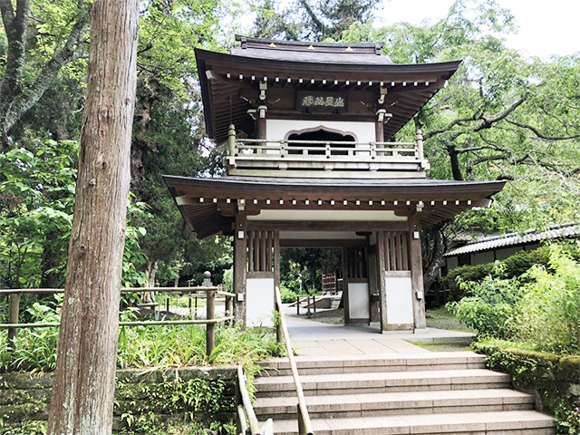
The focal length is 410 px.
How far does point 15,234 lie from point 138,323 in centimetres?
397

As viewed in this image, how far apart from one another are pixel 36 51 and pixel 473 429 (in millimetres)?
17924

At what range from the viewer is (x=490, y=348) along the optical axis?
6.70m

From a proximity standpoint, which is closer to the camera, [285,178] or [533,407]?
[533,407]

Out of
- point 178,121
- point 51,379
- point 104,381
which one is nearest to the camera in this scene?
point 104,381

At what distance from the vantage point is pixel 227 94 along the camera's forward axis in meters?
10.4

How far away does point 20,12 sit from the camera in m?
9.99

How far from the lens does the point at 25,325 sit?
489 cm

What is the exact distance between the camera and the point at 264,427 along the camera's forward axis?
324 centimetres

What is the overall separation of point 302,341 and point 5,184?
20.9ft

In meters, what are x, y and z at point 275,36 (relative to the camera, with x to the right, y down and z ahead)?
(-0.89, -10.82, 24.27)

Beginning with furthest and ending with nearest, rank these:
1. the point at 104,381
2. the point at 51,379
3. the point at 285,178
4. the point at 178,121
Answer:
the point at 178,121
the point at 285,178
the point at 51,379
the point at 104,381

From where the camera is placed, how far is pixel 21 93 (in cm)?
1058

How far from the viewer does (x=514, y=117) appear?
14.9m

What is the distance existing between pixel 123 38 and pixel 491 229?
1512cm

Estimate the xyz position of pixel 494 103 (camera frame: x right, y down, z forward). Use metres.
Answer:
(6.89, -3.84, 13.67)

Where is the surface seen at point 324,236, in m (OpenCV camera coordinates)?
(0.99, 0.55, 11.53)

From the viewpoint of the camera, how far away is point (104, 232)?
316 cm

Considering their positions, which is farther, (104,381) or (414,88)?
(414,88)

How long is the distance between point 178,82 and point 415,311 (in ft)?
38.5

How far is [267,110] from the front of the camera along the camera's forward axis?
34.8 feet

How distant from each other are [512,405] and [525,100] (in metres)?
11.2
